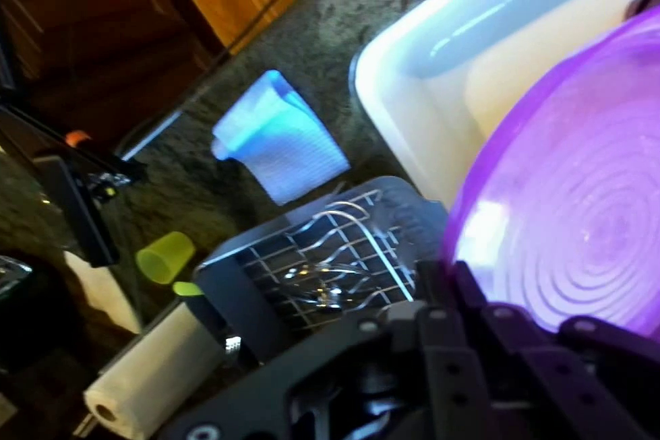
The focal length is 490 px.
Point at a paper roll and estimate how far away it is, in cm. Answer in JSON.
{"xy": [151, 374], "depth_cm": 86.5}
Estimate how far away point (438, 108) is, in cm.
80.9
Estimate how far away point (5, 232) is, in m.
1.205
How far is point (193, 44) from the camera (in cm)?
169.6
